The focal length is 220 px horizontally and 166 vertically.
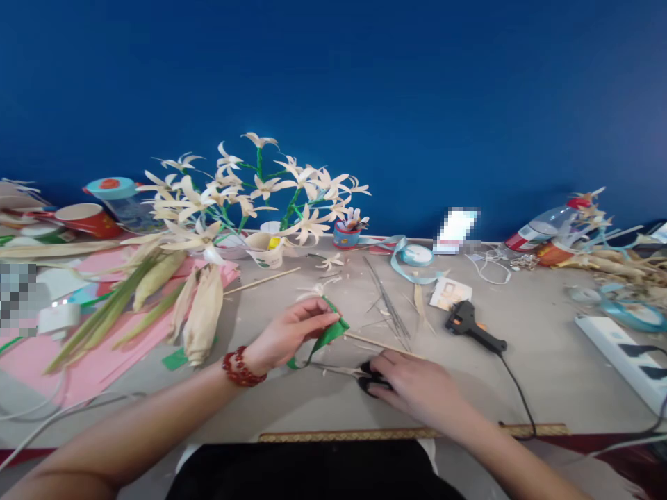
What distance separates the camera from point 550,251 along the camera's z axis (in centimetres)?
52.5

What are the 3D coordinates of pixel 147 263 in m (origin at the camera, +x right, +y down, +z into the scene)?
(-0.364, 0.034, 0.445)

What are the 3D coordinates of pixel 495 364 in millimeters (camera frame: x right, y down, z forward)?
(279, 259, 364)

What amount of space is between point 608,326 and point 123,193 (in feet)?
3.230

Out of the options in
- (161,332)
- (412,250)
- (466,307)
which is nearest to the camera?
(161,332)

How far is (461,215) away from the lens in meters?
0.488

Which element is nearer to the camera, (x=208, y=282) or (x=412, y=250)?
(x=208, y=282)

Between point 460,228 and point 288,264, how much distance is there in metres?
0.417

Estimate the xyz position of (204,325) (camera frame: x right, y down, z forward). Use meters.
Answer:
(-0.208, 0.162, 0.365)

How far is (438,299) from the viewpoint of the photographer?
45.2 cm

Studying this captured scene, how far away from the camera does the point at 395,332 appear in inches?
15.78

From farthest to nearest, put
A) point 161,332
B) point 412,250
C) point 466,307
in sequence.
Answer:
point 412,250, point 466,307, point 161,332

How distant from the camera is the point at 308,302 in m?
0.310

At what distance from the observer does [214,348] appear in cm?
36.5

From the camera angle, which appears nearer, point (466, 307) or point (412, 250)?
point (466, 307)

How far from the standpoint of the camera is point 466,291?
46.8cm

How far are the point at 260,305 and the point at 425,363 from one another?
11.96 inches

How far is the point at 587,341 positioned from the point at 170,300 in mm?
815

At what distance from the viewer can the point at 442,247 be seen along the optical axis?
534mm

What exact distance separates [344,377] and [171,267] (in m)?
0.427

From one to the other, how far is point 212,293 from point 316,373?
0.250 metres

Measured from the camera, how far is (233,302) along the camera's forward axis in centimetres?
42.9

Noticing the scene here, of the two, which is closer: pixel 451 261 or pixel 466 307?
pixel 466 307
